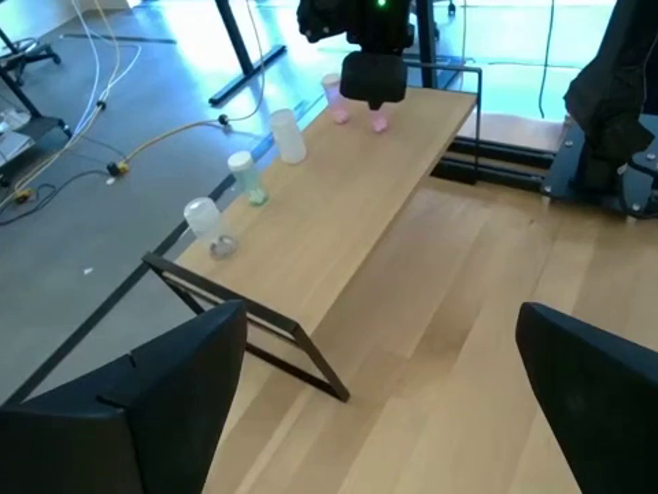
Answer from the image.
[request] What's nearer the camera in this picture, the point at (252, 262) or the point at (494, 244)?
[reply] point at (252, 262)
[request] Next, the distance between the point at (494, 244) and the point at (58, 106). (in m) Number only.
[reply] 3.85
[request] the camera and the point at (139, 29) more than 10m apart? (yes/no)
[reply] No
[request] How far does the camera sit from the point at (340, 217) (m)? Number only.
[reply] 0.48
[request] How far does the point at (58, 106) lie from the point of view of this shot (m)? Number only.
[reply] 3.47
